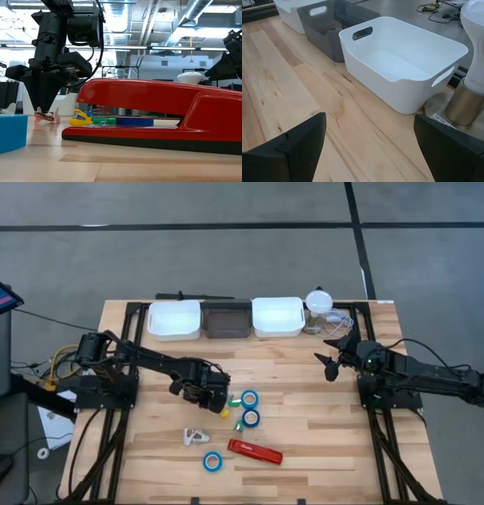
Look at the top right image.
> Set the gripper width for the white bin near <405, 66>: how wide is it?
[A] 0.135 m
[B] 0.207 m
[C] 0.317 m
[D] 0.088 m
[B] 0.207 m
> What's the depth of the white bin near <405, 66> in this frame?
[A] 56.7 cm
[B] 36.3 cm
[B] 36.3 cm
